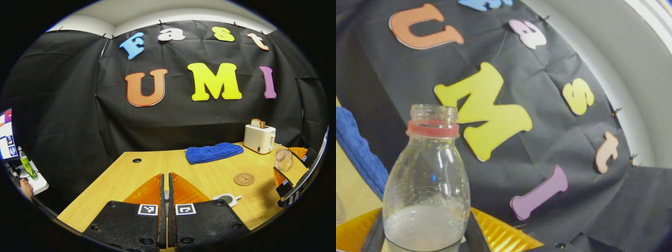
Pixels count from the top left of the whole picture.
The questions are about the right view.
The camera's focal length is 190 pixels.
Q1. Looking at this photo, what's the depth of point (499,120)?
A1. 0.772 metres

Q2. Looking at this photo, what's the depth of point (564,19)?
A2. 1.285 metres

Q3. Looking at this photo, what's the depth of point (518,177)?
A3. 0.745 metres

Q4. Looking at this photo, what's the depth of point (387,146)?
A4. 0.560 metres

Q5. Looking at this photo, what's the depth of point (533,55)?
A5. 0.977 metres

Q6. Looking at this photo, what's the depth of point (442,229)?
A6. 0.099 metres

